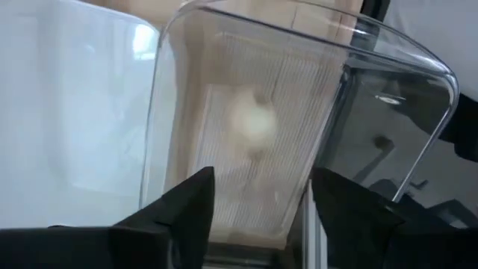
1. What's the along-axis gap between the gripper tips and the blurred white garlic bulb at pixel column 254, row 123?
Close to 0.134 meters.
